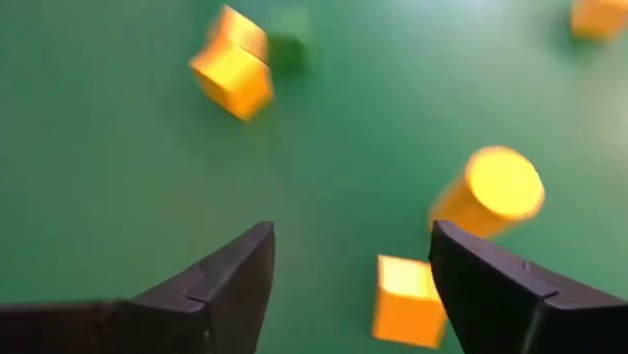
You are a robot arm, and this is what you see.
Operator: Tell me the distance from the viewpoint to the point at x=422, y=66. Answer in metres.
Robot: Approx. 0.237 metres.
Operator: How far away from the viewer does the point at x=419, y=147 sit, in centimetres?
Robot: Approx. 20.9 centimetres.
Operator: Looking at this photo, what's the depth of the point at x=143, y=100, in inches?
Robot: Approx. 9.3 inches.
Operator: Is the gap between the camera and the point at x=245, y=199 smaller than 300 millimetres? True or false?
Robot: True.
